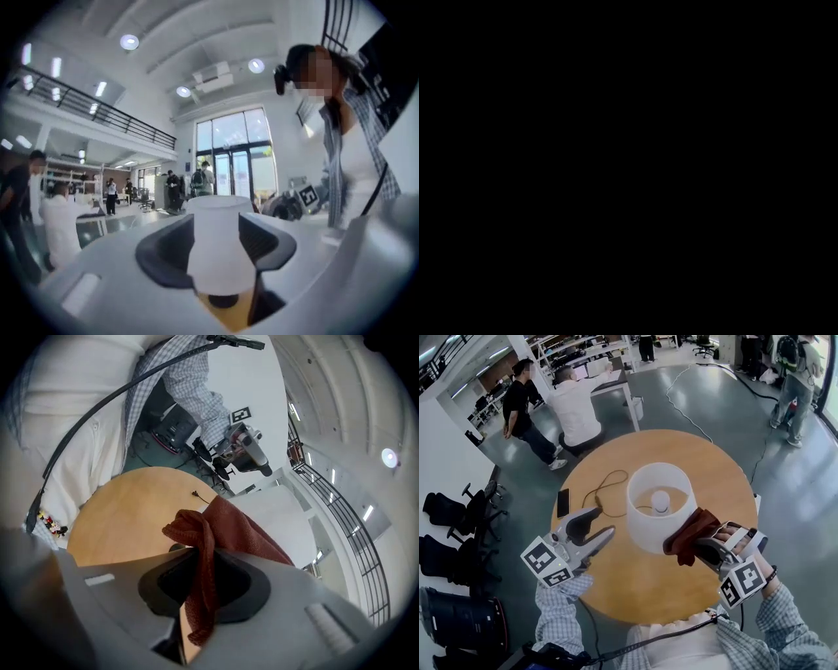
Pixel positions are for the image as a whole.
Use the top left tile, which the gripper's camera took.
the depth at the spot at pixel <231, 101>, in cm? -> 347.1cm.
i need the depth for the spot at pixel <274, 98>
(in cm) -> 308.1cm.
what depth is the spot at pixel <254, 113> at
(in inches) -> 141.2in.
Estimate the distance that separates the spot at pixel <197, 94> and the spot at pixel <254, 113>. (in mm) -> 2614mm.
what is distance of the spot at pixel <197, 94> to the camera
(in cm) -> 380.4cm.
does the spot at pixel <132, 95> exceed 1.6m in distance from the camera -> Yep.
